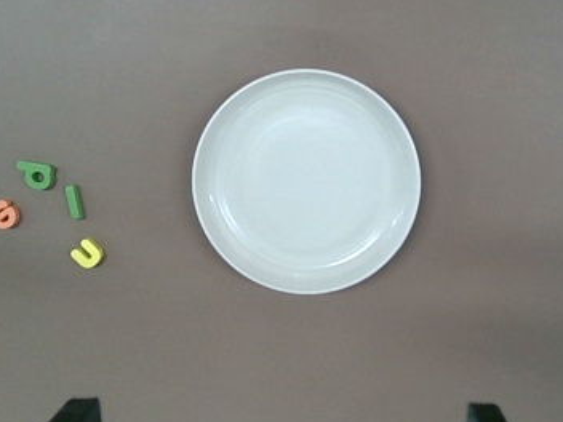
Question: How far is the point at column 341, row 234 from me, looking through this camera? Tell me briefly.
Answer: 562 millimeters or so.

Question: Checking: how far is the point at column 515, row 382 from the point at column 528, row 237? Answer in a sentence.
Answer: The distance is about 142 millimeters.

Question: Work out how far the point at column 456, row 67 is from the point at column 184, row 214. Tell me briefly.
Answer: roughly 279 millimeters

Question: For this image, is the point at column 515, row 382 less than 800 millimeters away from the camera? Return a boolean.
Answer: true

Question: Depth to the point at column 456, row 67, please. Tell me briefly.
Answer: Maybe 527 millimeters.

